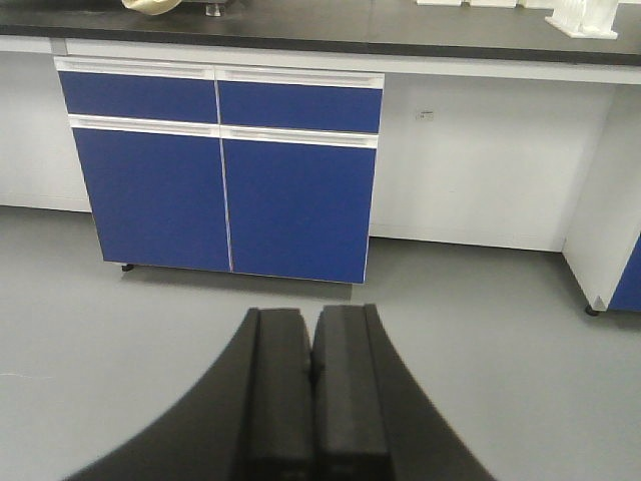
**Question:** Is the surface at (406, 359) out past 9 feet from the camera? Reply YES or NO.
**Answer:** NO

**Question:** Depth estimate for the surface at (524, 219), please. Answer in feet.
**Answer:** Approximately 5.3 feet.

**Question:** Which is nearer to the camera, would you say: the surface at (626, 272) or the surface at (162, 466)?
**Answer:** Looks like the surface at (162, 466).

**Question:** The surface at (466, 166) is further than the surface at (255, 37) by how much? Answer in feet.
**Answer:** About 1.6 feet.

